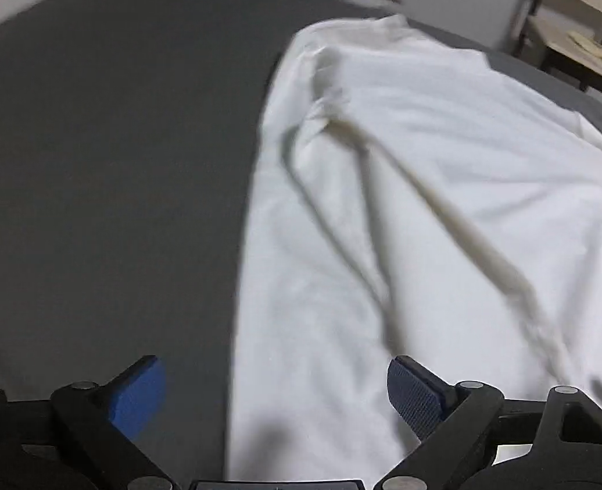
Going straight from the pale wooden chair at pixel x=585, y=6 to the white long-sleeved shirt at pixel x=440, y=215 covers 1680 millimetres.
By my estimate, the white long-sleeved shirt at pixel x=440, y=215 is 298 millimetres from the camera.
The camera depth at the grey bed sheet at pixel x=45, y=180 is 290 millimetres.
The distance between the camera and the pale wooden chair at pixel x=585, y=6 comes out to 1255 millimetres.
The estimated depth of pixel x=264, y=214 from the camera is 282 millimetres.
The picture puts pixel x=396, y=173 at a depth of 316 millimetres.
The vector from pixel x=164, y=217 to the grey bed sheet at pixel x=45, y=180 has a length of 107 millimetres.
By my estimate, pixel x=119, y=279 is 250 millimetres from the camera.
